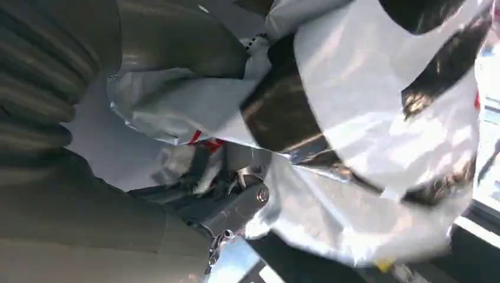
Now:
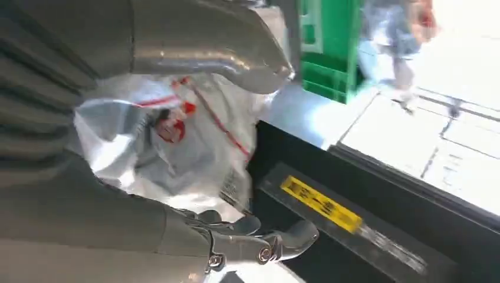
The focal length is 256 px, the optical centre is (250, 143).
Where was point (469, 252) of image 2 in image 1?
out of view
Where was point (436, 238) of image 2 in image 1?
out of view
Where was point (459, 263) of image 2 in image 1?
out of view
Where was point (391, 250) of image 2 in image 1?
out of view
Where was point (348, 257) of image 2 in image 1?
out of view
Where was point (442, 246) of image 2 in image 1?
out of view
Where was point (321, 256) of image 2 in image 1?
out of view
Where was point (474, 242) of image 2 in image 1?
out of view
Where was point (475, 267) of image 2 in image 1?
out of view
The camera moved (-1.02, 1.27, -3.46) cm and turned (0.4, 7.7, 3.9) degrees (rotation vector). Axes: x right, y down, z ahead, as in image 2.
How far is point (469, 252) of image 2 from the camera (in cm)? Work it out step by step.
In image 1: out of view, so can't triangulate
Depth by eye ≈ 23.8 cm
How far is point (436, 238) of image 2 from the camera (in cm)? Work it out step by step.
In image 1: out of view, so can't triangulate
Depth by eye ≈ 25.0 cm
